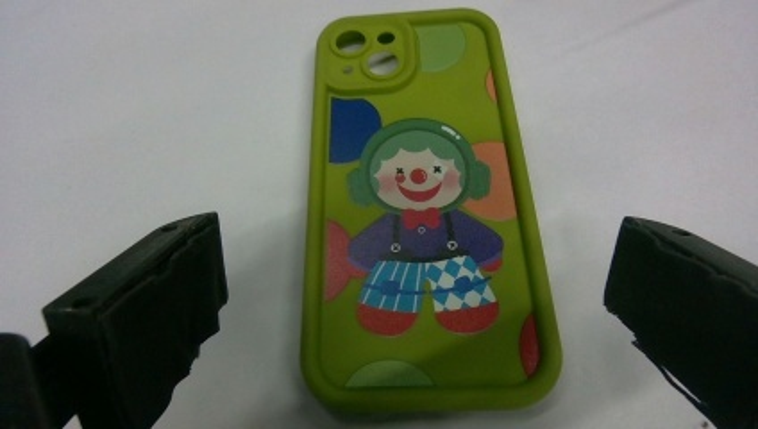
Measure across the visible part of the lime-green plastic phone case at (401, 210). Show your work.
Physical size ≈ 7.4 cm
Opposite edges: (309, 213), (531, 207)
Size in pixels = sqrt((531 - 309)^2 + (213 - 207)^2) = 222 px
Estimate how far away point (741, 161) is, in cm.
14.2
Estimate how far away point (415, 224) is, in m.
0.130
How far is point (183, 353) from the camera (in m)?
0.073
